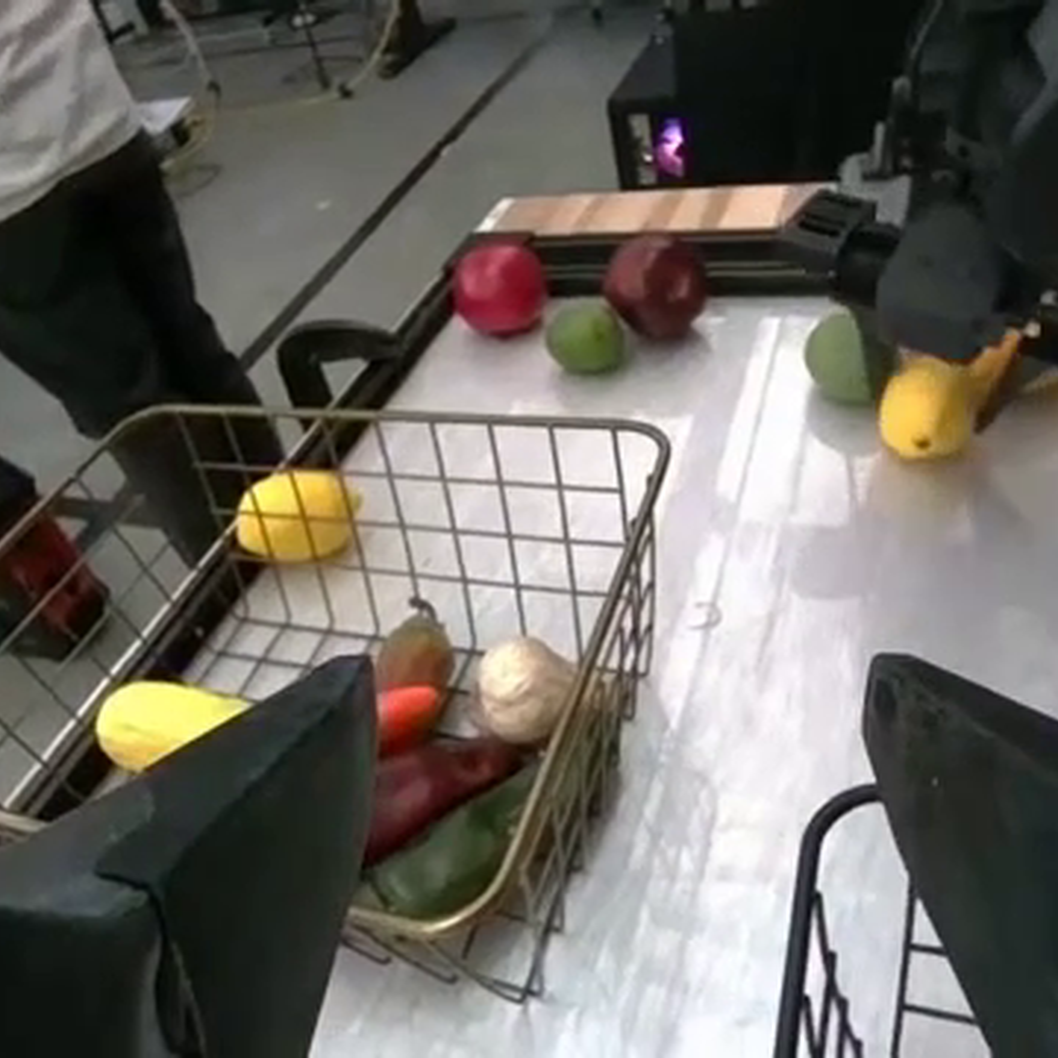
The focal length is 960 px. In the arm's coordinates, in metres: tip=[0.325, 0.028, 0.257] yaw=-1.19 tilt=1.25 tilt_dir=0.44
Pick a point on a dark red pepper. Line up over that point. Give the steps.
Dark red pepper: pixel (451, 792)
Going straight down, the gripper lands: below the picture
Gap right in the picture ≈ -0.079 m
Gap up in the picture ≈ 0.151 m
Picture right, in the arm's axes = (cos(yaw), sin(yaw)) = (cos(-1.19), sin(-1.19)) = (0.372, -0.928)
Picture up, in the arm's axes = (-sin(yaw), cos(yaw)) = (0.928, 0.372)
Move = gap right × picture right + gap up × picture up = -0.079 × (0.372, -0.928) + 0.151 × (0.928, 0.372) = (0.111, 0.129) m
Goal = tip + move = (0.325, 0.028) + (0.111, 0.129) = (0.436, 0.157) m
Length of the move = √(0.111² + 0.129²) = 0.170 m
Lined up to begin with (within 0.02 m)? 0.170 ≥ 0.02, so no
